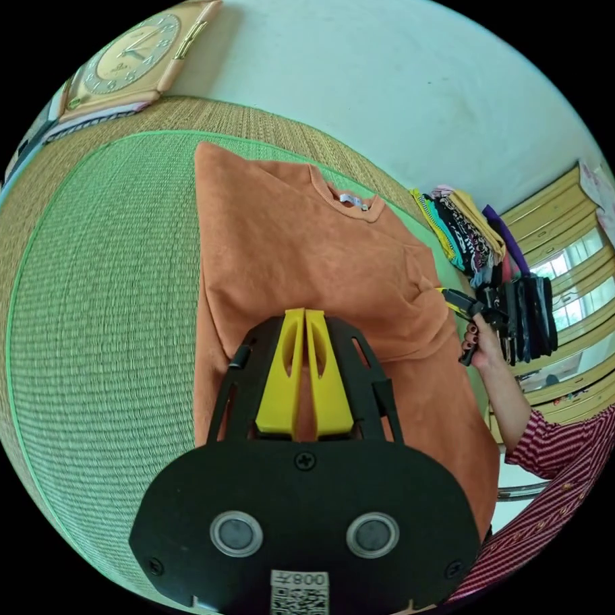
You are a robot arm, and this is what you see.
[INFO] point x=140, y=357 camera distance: 3.8in
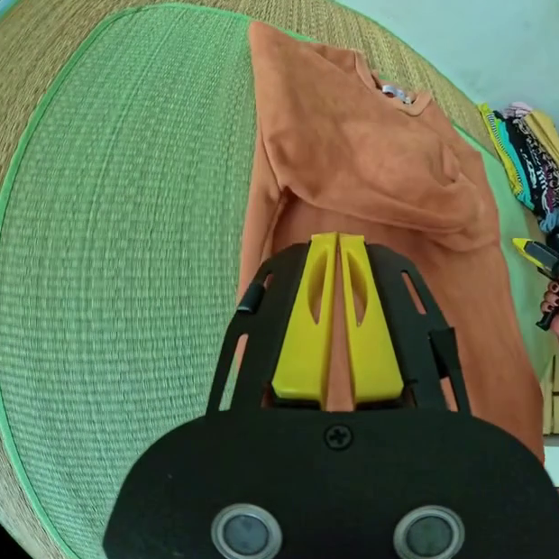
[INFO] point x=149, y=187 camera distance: 6.8in
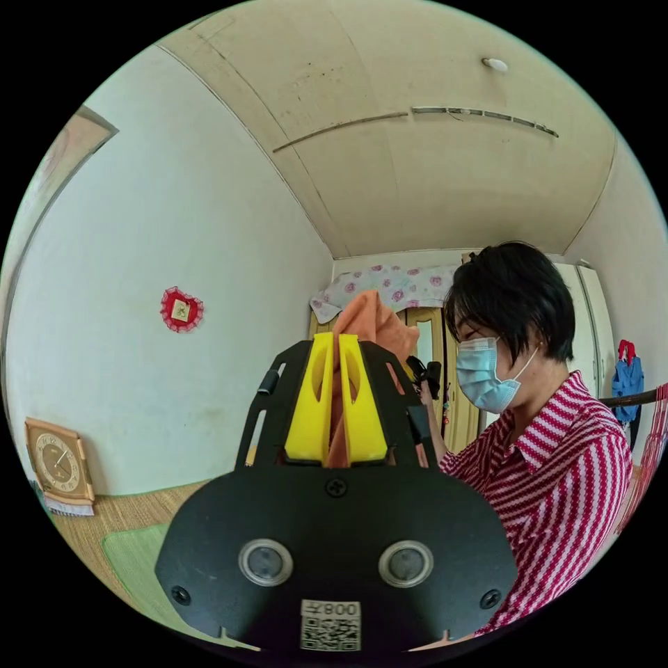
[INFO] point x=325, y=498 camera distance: 1.8in
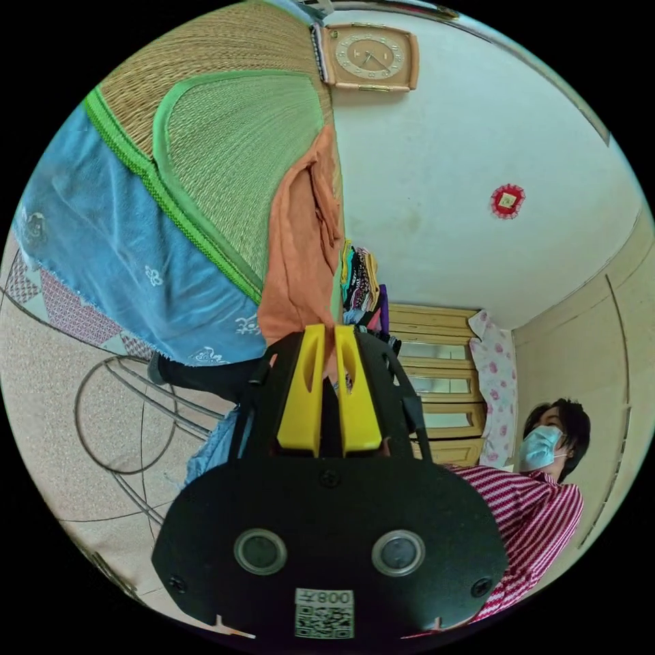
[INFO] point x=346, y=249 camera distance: 43.1in
